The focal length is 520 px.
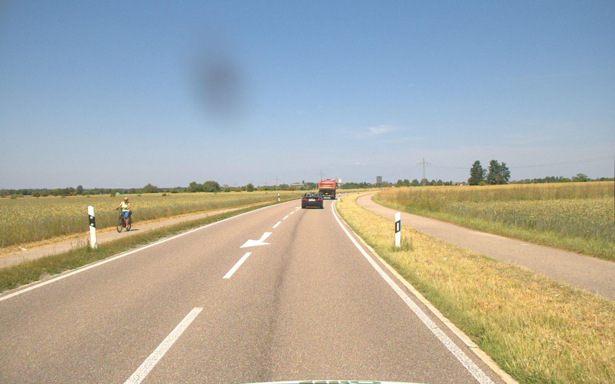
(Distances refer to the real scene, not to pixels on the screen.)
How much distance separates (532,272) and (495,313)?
4.29 meters

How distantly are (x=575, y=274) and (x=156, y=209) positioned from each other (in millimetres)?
32626

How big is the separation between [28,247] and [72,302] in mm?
14276

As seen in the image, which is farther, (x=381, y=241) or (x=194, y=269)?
(x=381, y=241)

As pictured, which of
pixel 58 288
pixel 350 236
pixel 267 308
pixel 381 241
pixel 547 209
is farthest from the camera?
pixel 547 209

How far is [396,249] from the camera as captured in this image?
12453 mm

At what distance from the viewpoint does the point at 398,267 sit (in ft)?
33.8

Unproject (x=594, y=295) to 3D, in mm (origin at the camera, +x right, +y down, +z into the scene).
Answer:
(4151, 1501, 7608)

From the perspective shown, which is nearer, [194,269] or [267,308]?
[267,308]

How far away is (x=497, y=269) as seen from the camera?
10149 mm

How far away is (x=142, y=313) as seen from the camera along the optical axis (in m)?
6.37

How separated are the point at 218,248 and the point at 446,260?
5.81 metres

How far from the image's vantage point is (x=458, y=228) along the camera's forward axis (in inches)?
891

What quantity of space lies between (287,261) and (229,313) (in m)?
4.70

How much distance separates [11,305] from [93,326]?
1719 mm

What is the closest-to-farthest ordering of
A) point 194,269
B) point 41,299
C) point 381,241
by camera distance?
point 41,299
point 194,269
point 381,241

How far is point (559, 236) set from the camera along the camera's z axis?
627 inches

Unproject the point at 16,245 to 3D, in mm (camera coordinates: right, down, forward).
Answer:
(-11490, 2111, 20062)

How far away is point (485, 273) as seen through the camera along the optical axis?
951 cm

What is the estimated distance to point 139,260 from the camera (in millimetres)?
10953

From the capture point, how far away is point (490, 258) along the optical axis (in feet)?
39.4

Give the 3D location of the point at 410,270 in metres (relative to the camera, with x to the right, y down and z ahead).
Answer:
(1.82, 1.43, 9.57)
